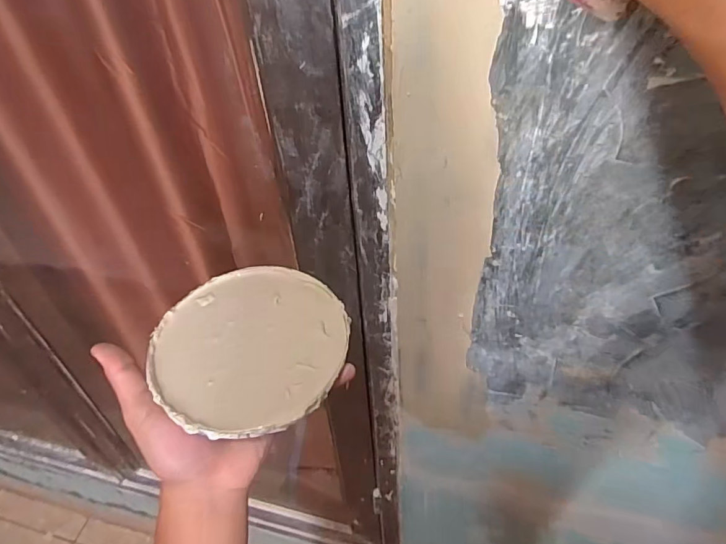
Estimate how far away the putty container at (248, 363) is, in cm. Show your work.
Edge pixels: (146, 354), (347, 354)
Real size ≈ 15.5 cm
Size in the image = 347 - 146 = 201 px
Focal length ≈ 450 px
Depth = focal length × real size / size in the image = 450 × 15.5 / 201 = 34.7 cm
